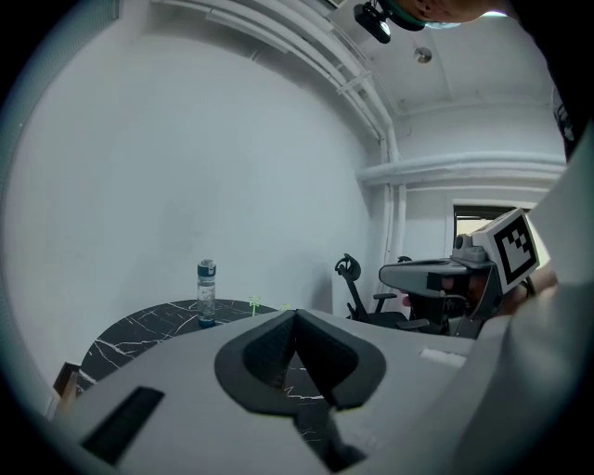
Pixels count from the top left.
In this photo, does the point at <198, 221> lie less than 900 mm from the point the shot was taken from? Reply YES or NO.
YES
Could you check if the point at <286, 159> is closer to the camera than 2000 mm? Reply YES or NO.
YES
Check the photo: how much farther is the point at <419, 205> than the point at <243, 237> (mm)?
594
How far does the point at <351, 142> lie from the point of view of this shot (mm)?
1582
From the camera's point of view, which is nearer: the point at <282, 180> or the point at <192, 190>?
point at <192, 190>
